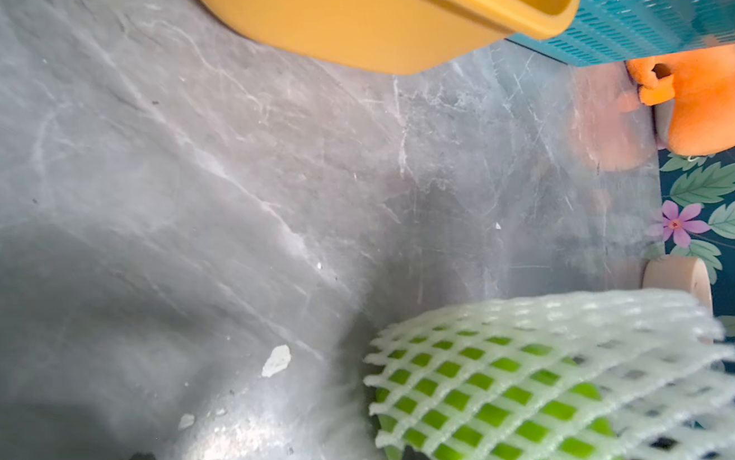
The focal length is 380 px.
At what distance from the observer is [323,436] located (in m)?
0.140

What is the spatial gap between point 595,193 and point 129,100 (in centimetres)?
41.1

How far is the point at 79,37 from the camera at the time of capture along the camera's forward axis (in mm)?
91

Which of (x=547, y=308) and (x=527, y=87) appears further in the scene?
(x=527, y=87)

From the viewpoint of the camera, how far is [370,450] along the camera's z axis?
15.8 cm

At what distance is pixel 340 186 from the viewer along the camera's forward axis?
0.522 ft

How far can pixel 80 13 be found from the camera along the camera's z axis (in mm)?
92

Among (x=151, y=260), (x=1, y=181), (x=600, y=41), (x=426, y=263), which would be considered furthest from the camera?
(x=600, y=41)

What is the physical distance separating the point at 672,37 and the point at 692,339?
240mm

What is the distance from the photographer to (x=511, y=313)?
15.1 cm

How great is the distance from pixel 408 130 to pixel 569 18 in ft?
0.231

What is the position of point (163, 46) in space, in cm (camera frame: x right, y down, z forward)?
(-6.3, -5.3, 10.9)

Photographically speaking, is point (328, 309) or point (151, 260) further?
point (328, 309)

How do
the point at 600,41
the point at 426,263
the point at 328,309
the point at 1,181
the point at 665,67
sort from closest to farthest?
the point at 1,181 < the point at 328,309 < the point at 426,263 < the point at 600,41 < the point at 665,67

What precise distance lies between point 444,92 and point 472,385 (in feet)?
0.496

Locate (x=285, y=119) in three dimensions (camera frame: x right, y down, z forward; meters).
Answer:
(-0.032, -0.039, 0.141)

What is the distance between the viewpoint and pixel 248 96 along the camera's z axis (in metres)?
0.130

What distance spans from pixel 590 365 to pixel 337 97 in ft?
0.411

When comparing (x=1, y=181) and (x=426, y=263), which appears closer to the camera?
(x=1, y=181)

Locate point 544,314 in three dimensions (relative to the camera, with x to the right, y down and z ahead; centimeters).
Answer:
(6.0, 2.9, 14.8)

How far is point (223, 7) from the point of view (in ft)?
0.379

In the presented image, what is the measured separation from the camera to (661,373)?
0.123m

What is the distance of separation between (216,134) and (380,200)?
0.082m
